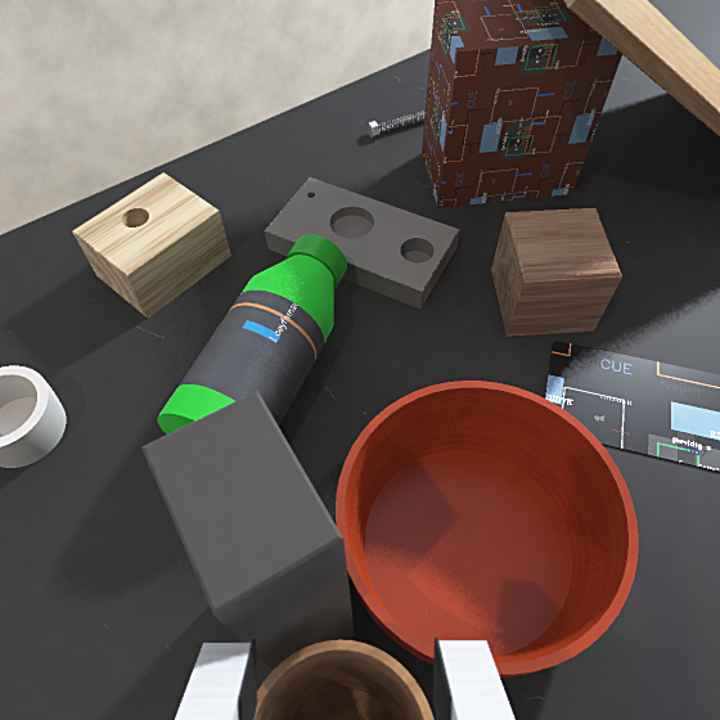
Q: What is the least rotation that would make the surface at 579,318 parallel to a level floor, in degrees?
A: 90
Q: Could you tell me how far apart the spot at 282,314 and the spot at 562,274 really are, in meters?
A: 0.131
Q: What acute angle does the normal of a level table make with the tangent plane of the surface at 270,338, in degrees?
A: 66
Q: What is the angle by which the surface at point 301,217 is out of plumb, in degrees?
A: 90
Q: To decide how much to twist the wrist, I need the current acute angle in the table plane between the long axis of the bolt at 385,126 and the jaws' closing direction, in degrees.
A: 23
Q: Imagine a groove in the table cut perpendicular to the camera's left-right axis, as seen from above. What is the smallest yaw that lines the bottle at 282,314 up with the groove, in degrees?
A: 24
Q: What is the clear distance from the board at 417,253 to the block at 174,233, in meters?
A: 0.021
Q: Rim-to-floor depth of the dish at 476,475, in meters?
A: 0.045
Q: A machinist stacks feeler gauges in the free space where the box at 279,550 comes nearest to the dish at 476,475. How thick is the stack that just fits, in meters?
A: 0.005
